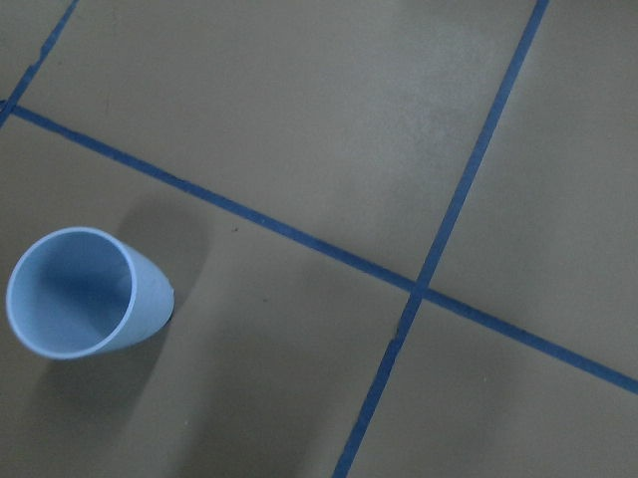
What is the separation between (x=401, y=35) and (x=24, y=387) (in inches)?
17.20

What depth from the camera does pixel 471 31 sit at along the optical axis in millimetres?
421

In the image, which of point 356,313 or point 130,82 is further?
point 130,82

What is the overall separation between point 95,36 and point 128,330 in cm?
30.1

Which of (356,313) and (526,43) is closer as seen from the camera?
(356,313)

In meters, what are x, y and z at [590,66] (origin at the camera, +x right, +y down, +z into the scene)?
(0.241, -0.153, 0.410)

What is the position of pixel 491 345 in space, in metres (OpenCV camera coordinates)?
(0.134, 0.084, 0.361)

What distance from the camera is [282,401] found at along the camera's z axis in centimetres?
35.6

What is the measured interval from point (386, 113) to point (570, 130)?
0.523 ft

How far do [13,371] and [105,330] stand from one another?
0.088 m

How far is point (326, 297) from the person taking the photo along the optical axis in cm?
37.2

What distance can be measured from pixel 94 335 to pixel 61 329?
0.103ft

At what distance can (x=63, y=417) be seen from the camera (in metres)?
0.358

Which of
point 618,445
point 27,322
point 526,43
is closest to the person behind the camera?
point 27,322

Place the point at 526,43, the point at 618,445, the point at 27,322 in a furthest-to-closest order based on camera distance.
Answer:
1. the point at 526,43
2. the point at 618,445
3. the point at 27,322

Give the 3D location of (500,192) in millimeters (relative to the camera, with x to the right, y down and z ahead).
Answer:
(152, -38, 387)

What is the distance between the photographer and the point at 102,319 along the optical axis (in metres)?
0.359

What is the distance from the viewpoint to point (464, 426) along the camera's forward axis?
34.9 cm

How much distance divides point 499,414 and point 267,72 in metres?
0.346

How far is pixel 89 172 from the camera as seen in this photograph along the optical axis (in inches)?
15.77

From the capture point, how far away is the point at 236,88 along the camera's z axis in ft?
1.361

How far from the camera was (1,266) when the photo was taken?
38.5 centimetres

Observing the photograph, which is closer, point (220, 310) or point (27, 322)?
point (27, 322)
